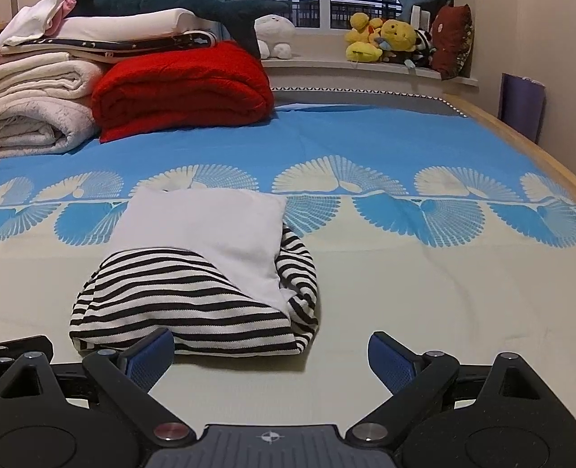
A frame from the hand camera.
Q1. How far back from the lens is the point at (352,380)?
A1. 12 inches from the camera.

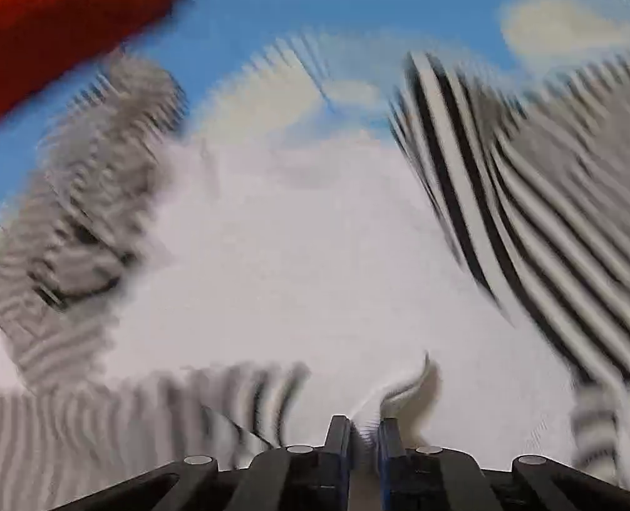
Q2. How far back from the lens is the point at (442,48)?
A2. 14 inches from the camera.

